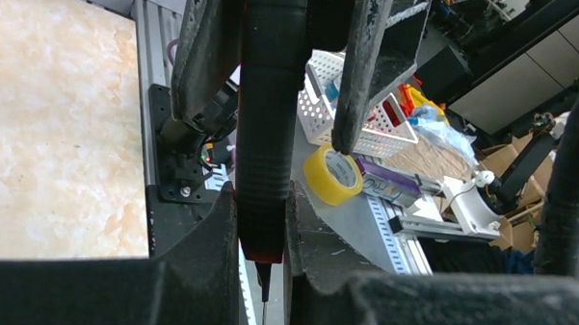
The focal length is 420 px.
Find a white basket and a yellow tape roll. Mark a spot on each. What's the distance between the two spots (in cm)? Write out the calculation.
White basket: pixel (385, 138), depth: about 85.9 cm
Yellow tape roll: pixel (331, 169), depth: about 73.8 cm
Gap across the image: about 14.1 cm
Depth gap = 85.9 - 73.8 = 12.1 cm
Total distance = sqrt(gap across the image^2 + depth gap^2) = sqrt(14.1^2 + 12.1^2) = 18.6 cm
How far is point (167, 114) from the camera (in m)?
0.610
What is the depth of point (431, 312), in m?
0.032
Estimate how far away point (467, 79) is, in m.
4.207
